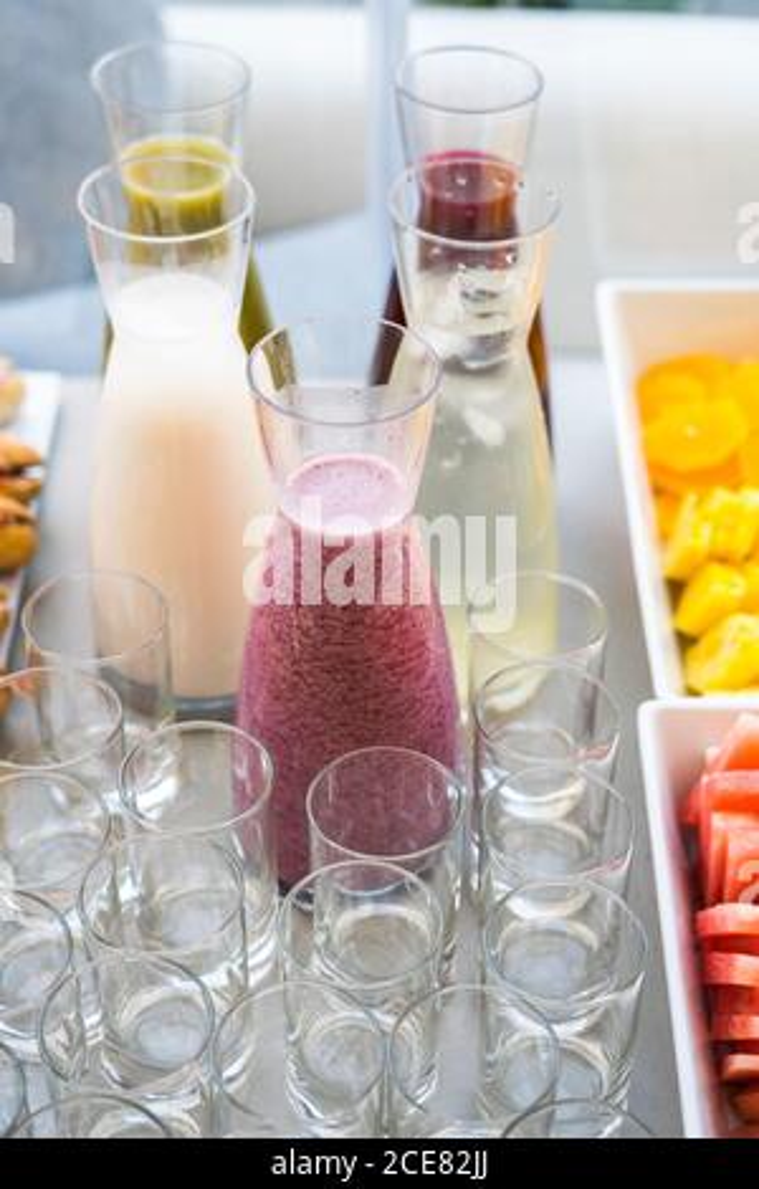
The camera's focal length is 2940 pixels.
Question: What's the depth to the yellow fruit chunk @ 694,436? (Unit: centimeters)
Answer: 151.1 centimeters

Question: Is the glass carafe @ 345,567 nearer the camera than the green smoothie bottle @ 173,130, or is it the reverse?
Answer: The glass carafe

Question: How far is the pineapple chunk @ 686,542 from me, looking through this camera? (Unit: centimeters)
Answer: 143.6 centimeters

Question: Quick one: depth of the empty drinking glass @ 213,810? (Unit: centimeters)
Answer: 129.8 centimeters

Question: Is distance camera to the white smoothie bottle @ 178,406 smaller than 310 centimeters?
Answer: Yes

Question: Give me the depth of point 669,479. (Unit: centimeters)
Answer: 151.1 centimeters

